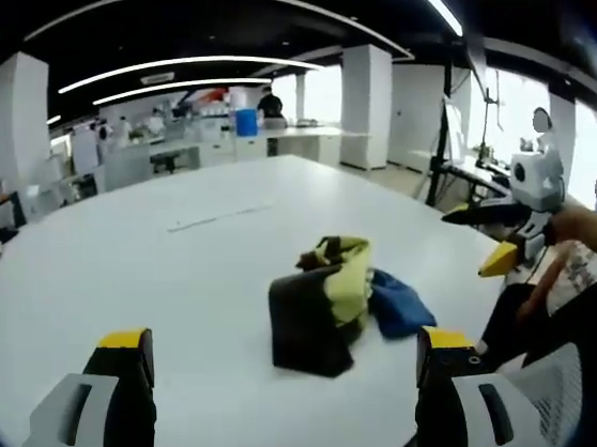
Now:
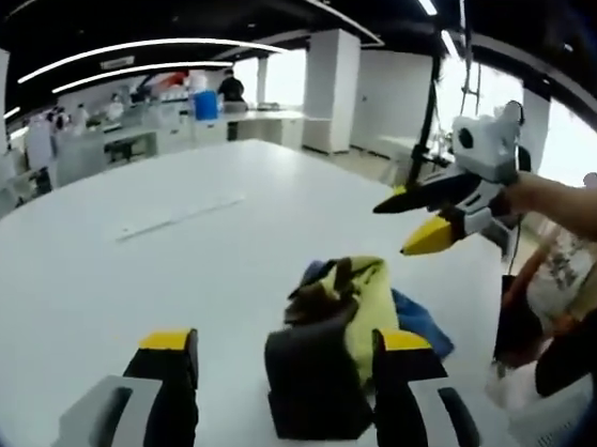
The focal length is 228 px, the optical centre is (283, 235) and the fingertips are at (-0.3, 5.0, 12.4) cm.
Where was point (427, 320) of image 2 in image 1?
[414, 297]
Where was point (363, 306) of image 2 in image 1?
[343, 269]
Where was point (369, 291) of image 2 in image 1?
[351, 260]
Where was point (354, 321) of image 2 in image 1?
[333, 276]
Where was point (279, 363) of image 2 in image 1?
[275, 301]
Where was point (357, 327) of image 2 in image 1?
[334, 280]
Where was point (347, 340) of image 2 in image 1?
[325, 286]
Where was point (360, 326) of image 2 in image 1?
[338, 278]
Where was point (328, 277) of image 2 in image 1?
[321, 247]
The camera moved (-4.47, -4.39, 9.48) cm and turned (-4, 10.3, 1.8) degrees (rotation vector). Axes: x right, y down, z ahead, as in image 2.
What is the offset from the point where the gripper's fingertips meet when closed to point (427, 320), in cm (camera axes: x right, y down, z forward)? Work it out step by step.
Match in image 1: (414, 297)
Lens distortion: too large to triangulate
Depth ≈ 23.3 cm
Right of the camera ≈ 18.4 cm
Down from the camera ≈ 10.8 cm
From the fingertips = (right, down, depth) - fingertips = (18.4, 10.8, 23.3) - (-0.3, 5.0, 12.4) = (18.7, 5.8, 10.9) cm
Between the fingers? no
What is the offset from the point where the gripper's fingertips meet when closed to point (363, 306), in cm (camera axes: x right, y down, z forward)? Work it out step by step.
Match in image 1: (343, 269)
Lens distortion: small
Corrected for the turn = (343, 269) rotated by (4, -10.3, -1.8) degrees = (301, 251)
Parallax in x = 301 - 363 = -62 px
Pixels from centre = 301 - 283 = 18 px
Depth = (focal length * move right - pixels from centre * move ahead) / parallax = (228 * (-4.47) - 18 * 9.48) / (-62) = (-1019.16 - 170.64) / (-62) = -1189.8 / (-62) = 19.2 cm
Right of the camera ≈ 7.3 cm
Down from the camera ≈ 6.5 cm
From the fingertips = (right, down, depth) - fingertips = (7.3, 6.5, 19.2) - (-0.3, 5.0, 12.4) = (7.6, 1.5, 6.8) cm
Between the fingers? no
